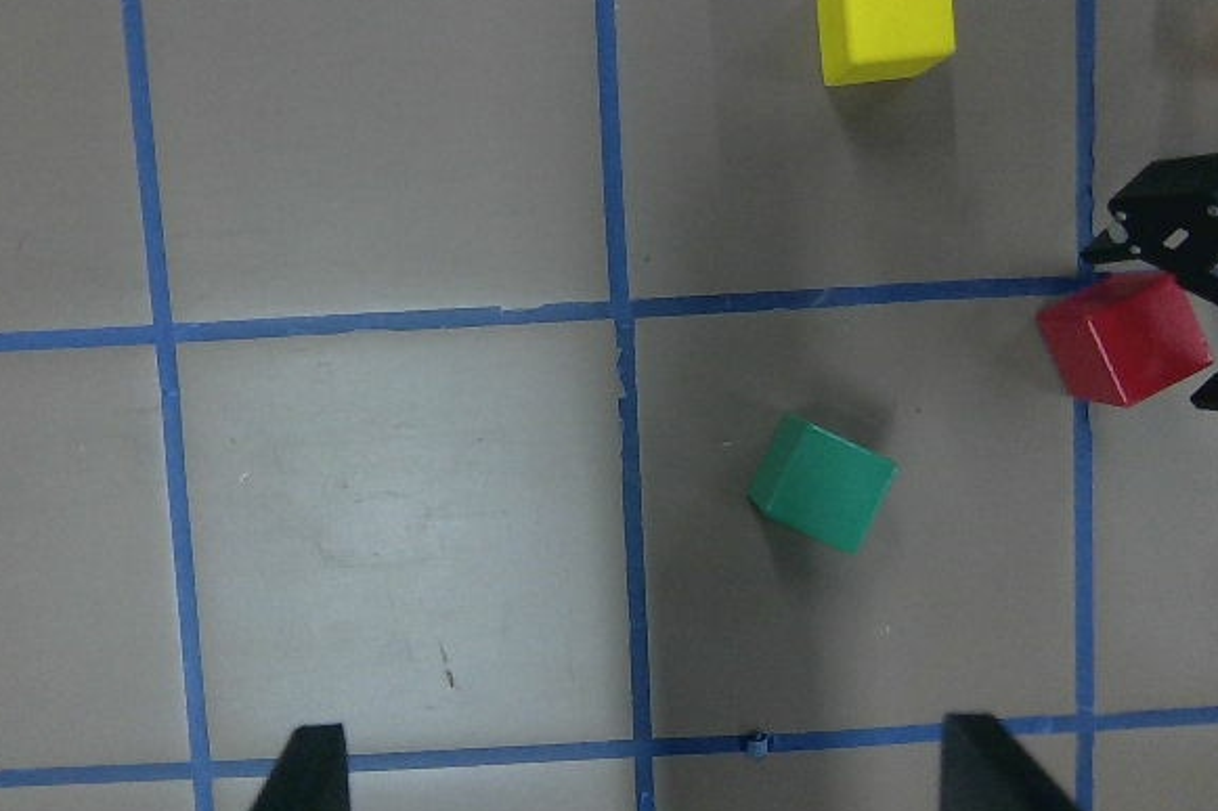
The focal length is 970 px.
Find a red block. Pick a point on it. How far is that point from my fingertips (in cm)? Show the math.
Where the fingertips would meet: at (636, 740), depth ≈ 16.0 cm
Red block: at (1126, 340), depth ≈ 45.7 cm
Ahead = object depth - fingertip depth = 45.7 - 16.0 = 29.7 cm
Right of the fingertips ≈ 25.4 cm
Down from the fingertips ≈ -8.2 cm
Straight-line distance = √(ahead² + right² + down²) = √(29.7² + 25.4² + (-8.2)²) = 39.9 cm
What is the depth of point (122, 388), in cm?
50.6
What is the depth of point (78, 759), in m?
0.53
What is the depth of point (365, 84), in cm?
49.2
